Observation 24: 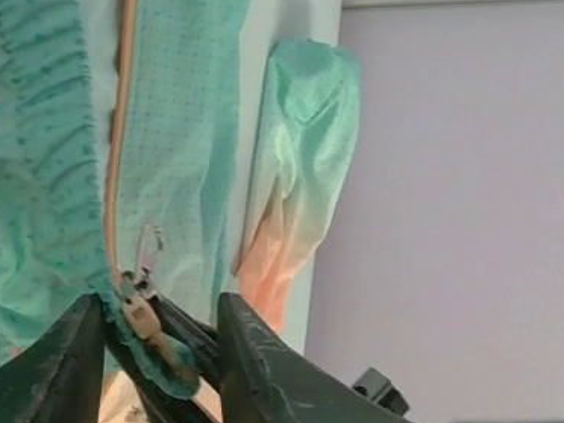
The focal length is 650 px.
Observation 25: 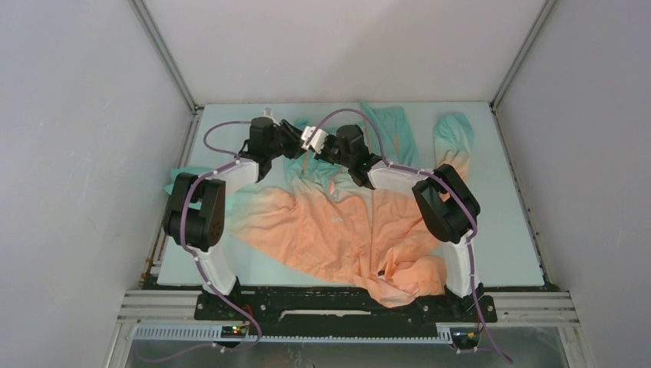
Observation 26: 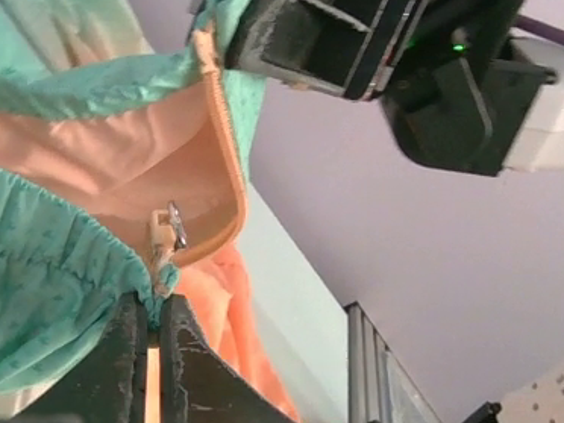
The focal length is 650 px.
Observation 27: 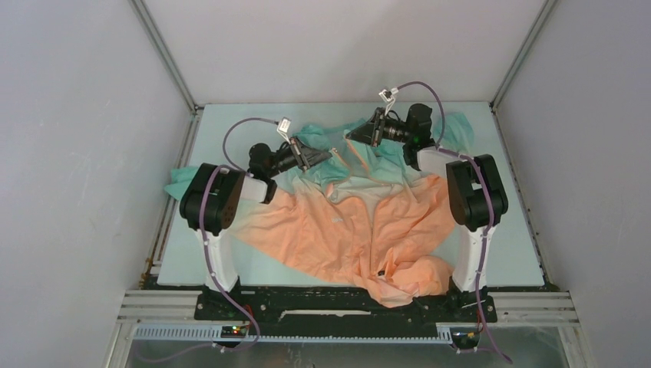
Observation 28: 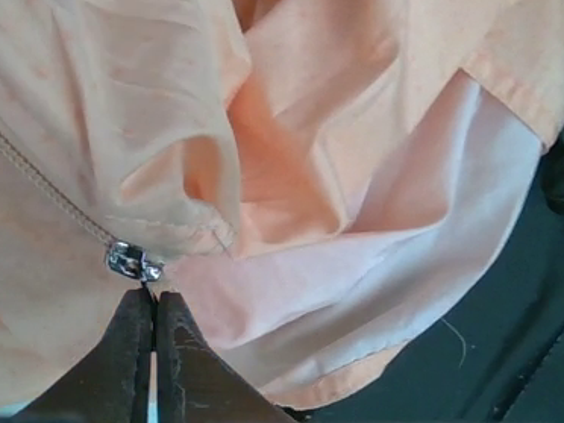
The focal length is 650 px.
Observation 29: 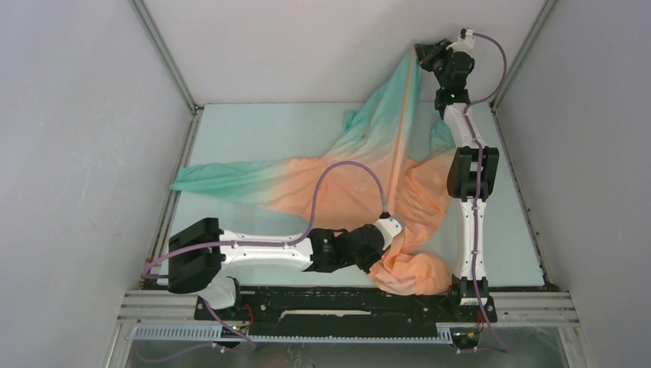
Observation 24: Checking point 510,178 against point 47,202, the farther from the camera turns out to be point 510,178.
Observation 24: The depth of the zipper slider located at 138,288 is 0.150 metres.
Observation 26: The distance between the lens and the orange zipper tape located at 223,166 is 0.175 metres.
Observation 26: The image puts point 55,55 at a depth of 0.496 metres.
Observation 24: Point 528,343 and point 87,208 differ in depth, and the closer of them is point 87,208.
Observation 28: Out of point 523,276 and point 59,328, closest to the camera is point 59,328.
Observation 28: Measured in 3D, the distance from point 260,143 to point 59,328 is 0.086 metres.
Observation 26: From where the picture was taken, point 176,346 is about 0.105 metres away.
